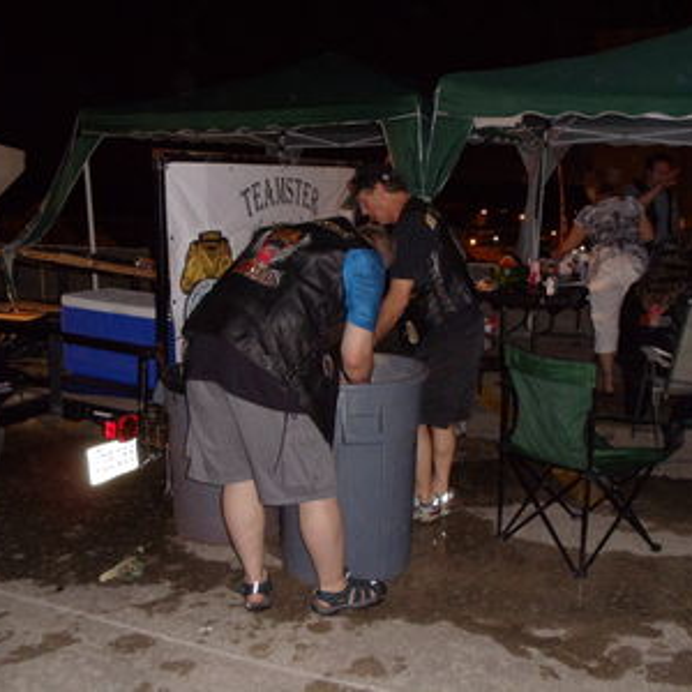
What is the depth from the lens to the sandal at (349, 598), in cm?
445.2
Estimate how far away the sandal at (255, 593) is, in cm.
448.6
